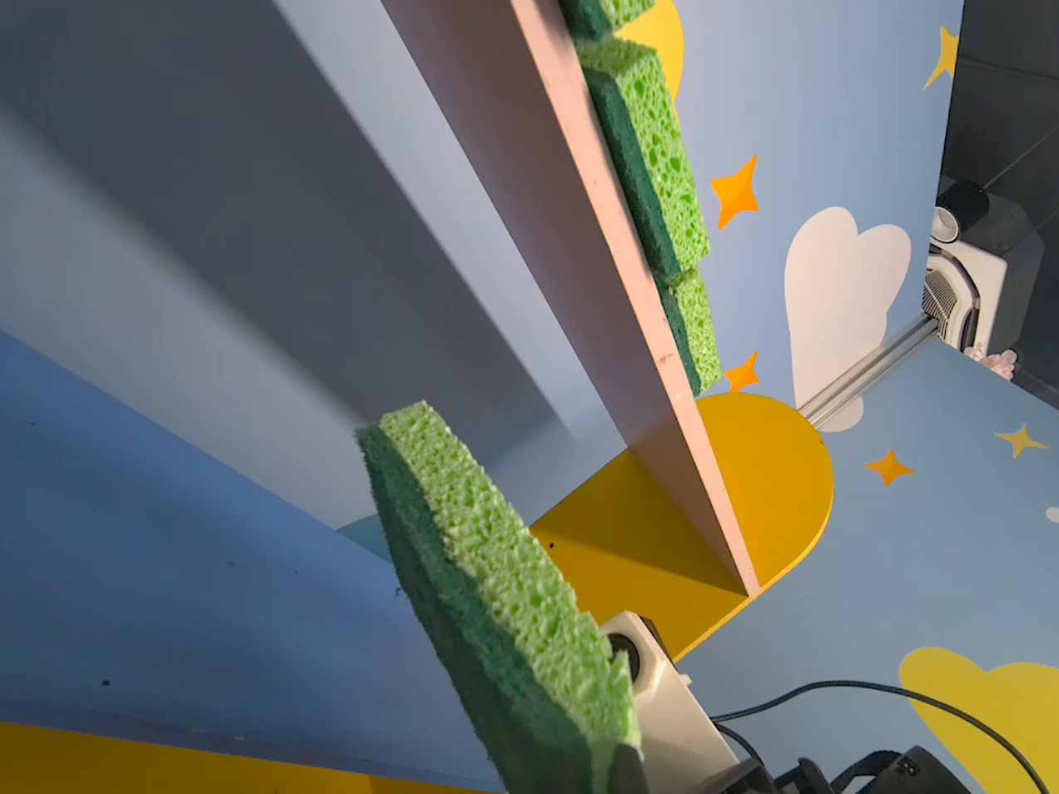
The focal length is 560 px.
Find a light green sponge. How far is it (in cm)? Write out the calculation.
Position in the image: (623, 70)
Edge pixels: (614, 165), (682, 144)
Apparent span = sqrt((682 - 614)^2 + (165 - 144)^2) = 71 px
Actual span ≈ 2.2 cm
Distance = focal length * actual span / apparent span = 560 * 2.2 / 71 = 17.4 cm
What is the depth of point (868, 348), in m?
0.918
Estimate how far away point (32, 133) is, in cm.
32.9
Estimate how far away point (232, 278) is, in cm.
41.9
